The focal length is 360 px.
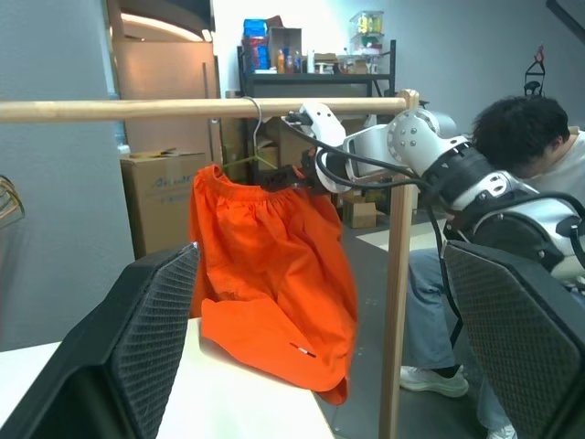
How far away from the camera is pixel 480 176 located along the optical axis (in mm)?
322

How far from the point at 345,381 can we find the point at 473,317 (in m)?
0.369

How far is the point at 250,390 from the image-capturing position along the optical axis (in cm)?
37.5

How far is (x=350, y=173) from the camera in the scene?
414mm

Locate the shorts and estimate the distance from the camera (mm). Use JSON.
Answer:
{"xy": [270, 273], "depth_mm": 529}

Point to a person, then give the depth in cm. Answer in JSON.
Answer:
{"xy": [519, 135], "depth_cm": 86.9}

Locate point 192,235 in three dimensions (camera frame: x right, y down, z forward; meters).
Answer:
(-0.158, 0.024, 0.562)

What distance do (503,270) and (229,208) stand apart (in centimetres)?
47.3

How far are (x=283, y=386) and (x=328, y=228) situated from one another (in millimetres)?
219

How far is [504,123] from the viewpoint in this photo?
2.869 feet

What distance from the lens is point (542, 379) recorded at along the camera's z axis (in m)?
0.065

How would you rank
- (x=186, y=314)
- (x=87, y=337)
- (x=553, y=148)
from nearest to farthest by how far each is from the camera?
(x=87, y=337)
(x=186, y=314)
(x=553, y=148)

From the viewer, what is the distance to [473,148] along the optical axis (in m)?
0.341

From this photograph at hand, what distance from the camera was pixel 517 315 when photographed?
0.071 metres

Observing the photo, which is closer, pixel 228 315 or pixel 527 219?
pixel 527 219

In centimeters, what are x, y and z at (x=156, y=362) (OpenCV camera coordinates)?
(-2.8, 2.9, 7.3)

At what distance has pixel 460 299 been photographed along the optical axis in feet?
0.331

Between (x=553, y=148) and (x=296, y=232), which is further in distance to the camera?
(x=553, y=148)

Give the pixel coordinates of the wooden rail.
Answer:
(137,110)

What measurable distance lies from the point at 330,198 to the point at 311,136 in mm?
110
